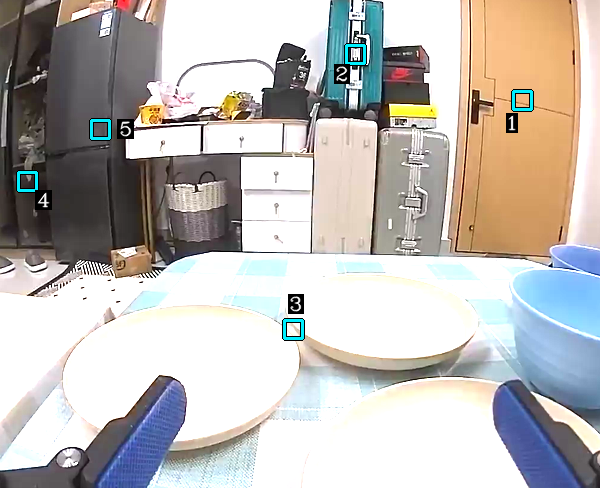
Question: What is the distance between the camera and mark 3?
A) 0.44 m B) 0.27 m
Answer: A

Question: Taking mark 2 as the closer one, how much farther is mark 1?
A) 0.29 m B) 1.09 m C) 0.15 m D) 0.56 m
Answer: D

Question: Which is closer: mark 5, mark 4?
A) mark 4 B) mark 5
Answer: B

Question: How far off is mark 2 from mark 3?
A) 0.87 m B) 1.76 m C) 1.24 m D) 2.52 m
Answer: B

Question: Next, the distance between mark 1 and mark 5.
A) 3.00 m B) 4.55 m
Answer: A

